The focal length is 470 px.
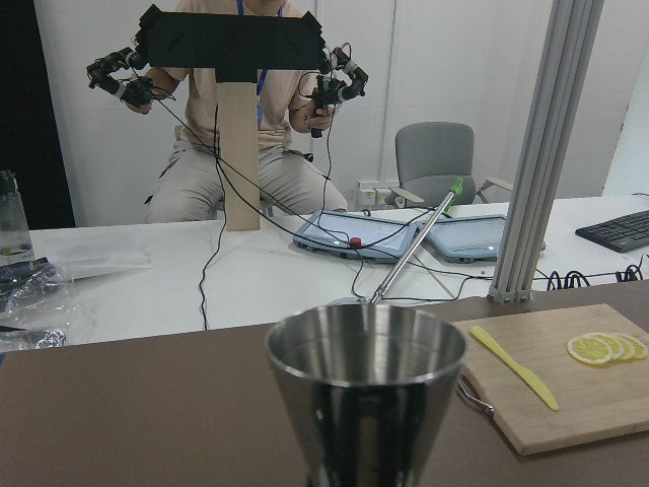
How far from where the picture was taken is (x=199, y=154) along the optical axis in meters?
1.587

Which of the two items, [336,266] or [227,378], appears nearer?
[227,378]

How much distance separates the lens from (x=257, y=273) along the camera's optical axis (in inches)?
43.28

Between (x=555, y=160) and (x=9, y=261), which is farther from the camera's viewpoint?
(x=9, y=261)

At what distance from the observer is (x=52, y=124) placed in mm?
2115

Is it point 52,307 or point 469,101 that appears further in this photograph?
point 469,101

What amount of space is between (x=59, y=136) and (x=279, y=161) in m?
1.287

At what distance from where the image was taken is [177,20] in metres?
1.062

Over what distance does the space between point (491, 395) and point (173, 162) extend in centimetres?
128.2

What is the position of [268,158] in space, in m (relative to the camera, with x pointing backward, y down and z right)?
(-1.642, -0.304, -0.198)

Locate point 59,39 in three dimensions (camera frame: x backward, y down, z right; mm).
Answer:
(-2082, -919, -1179)

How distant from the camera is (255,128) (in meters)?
1.207

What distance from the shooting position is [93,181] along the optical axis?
7.779 ft

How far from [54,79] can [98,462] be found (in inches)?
84.86

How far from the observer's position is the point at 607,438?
55.6 centimetres

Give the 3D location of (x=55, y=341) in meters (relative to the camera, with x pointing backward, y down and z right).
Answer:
(-0.789, 0.160, -0.452)

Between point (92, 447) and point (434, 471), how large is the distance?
1.228 ft

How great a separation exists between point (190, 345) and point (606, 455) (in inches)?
21.52

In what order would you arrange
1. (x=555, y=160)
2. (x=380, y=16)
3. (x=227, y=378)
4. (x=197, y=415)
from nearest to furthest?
(x=197, y=415), (x=227, y=378), (x=555, y=160), (x=380, y=16)

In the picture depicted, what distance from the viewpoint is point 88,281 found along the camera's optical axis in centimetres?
103.3

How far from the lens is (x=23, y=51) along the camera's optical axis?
6.488 ft

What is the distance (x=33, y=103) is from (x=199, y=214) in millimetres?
1217

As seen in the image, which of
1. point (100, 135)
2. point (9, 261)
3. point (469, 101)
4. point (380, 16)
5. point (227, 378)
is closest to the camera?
point (227, 378)
